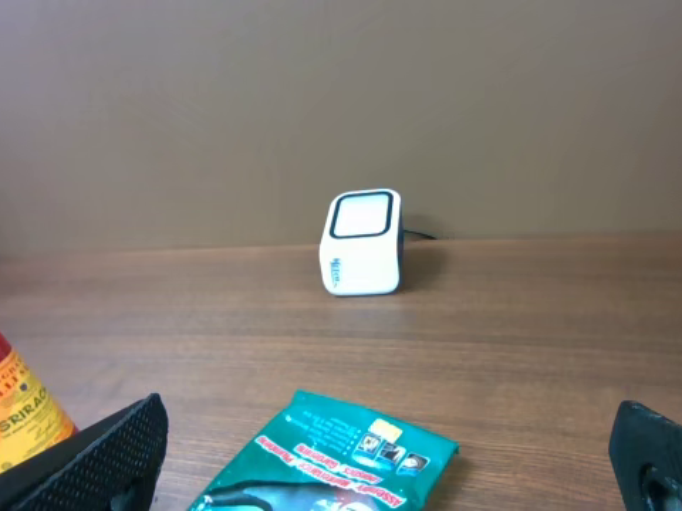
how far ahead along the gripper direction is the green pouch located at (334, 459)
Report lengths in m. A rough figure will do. 0.15 m in the pointing direction.
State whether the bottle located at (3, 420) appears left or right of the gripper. The answer is left.
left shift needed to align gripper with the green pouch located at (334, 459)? Yes
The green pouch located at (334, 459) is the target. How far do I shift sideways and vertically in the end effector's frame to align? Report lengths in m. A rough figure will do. Move the gripper 0.04 m to the left and 0.18 m down.
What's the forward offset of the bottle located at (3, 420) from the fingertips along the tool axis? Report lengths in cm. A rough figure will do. Estimated 13 cm.
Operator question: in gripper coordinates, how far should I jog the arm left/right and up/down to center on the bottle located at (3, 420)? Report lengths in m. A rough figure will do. The sideways and vertical offset from the gripper's axis to the bottle located at (3, 420) is 0.23 m to the left and 0.13 m down.
